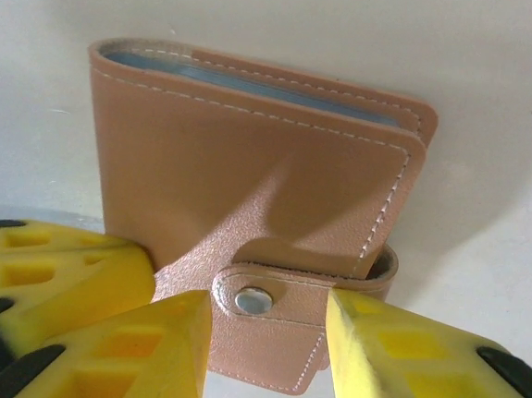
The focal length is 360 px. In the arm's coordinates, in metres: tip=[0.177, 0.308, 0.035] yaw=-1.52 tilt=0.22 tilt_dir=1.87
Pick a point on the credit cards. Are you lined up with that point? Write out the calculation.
Credit cards: pixel (247, 81)
Where the gripper would land: (271, 303)
Gap right in the image ≈ -0.009 m
Gap up in the image ≈ 0.053 m
Image right, in the arm's axes = (cos(yaw), sin(yaw)) = (cos(-1.52), sin(-1.52)) = (0.051, -0.999)
Image up, in the arm's axes = (-sin(yaw), cos(yaw)) = (0.999, 0.051)
Move = gap right × image right + gap up × image up = -0.009 × (0.051, -0.999) + 0.053 × (0.999, 0.051) = (0.052, 0.012) m
New position = tip + move = (0.177, 0.308) + (0.052, 0.012) = (0.229, 0.320) m
Distance to move = √(0.052² + 0.012²) = 0.053 m
Lined up (within 0.02 m)? 0.053 ≥ 0.02, so no
